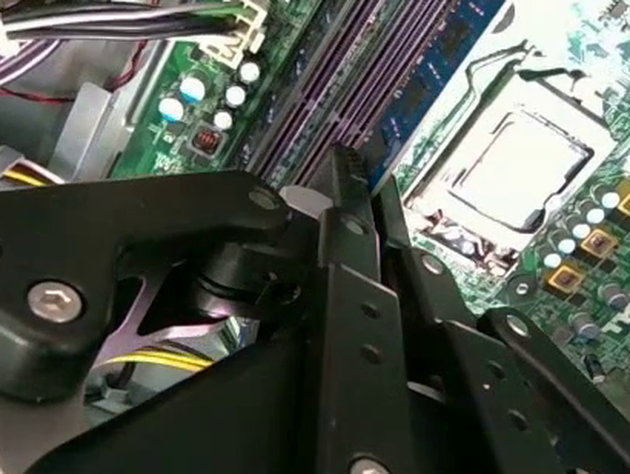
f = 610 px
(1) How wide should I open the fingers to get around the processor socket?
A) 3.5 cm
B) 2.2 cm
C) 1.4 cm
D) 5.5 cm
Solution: D
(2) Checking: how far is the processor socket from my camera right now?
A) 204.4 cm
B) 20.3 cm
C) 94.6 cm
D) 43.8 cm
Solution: B
